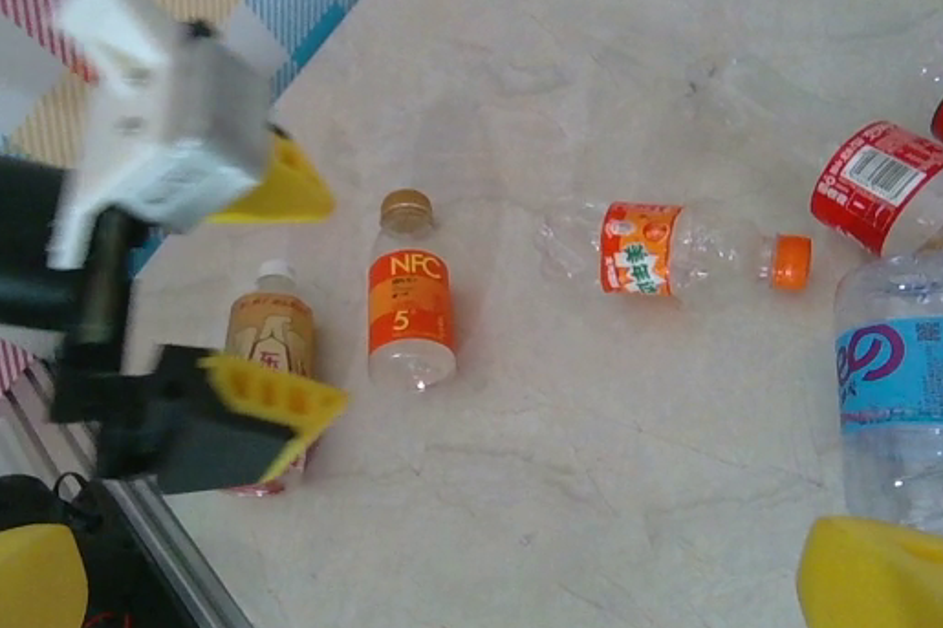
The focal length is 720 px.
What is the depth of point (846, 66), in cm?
46.6
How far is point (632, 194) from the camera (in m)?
0.500
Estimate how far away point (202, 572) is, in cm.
52.6
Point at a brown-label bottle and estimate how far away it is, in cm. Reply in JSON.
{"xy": [273, 332], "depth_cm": 52.4}
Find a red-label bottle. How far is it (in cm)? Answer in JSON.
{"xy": [885, 176], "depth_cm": 35.8}
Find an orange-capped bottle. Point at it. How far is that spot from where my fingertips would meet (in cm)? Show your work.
Where the fingertips would meet: pixel (438, 559), depth ~ 9.3 cm
Orange-capped bottle: pixel (665, 249), depth ~ 40.8 cm
Forward = object depth - fingertip depth = 40.8 - 9.3 = 31.5 cm
Right of the fingertips ~ 13.4 cm
Down from the fingertips ~ -5.7 cm
Distance = sqrt(forward**2 + right**2 + down**2) = sqrt(31.5**2 + 13.4**2 + (-5.7)**2) = 34.7 cm
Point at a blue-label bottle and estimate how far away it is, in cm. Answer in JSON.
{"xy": [931, 396], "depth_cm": 29.5}
